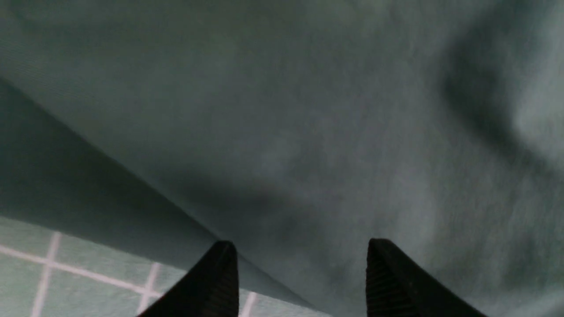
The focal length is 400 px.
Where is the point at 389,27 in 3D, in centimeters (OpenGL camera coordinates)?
(4.2, 5.9, -16.9)

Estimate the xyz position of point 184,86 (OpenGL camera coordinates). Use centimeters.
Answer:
(-4.5, 3.4, -17.2)

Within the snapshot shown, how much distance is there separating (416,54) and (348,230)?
0.083 meters

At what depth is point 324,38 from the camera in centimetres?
17.0

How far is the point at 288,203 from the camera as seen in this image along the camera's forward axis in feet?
0.599

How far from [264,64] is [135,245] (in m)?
0.101

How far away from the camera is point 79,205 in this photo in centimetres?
18.1

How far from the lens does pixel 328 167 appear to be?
7.08 inches

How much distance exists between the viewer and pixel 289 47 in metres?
0.170

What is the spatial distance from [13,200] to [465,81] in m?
0.207

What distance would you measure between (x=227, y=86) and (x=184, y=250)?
0.256 ft

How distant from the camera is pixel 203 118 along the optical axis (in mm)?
174

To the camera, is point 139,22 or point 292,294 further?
point 292,294

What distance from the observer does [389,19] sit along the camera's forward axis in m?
0.169

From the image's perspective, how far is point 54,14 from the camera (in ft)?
0.544

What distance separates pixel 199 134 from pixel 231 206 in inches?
1.40

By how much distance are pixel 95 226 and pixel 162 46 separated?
0.087m

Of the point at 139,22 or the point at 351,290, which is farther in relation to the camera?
the point at 351,290

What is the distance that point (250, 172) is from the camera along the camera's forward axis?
17.9 cm

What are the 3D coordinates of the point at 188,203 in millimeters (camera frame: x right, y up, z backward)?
(-46, -17, -182)
